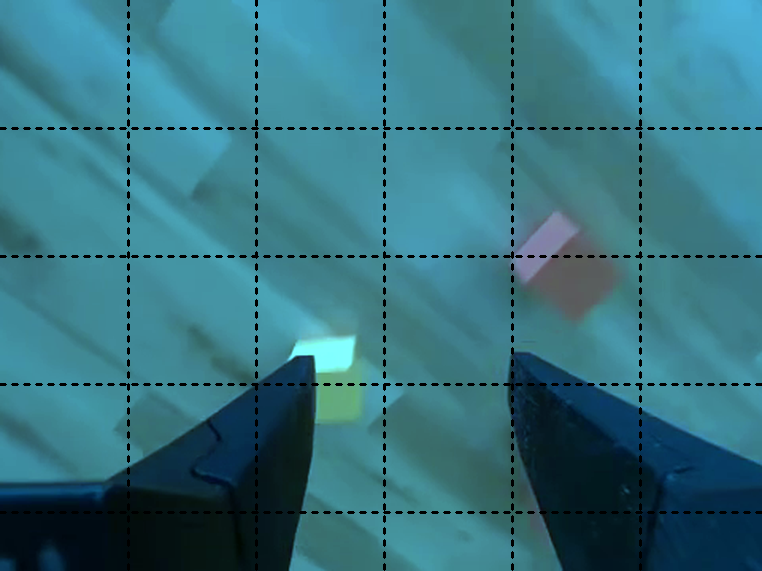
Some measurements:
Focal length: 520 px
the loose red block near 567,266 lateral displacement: right by 2.8 inches
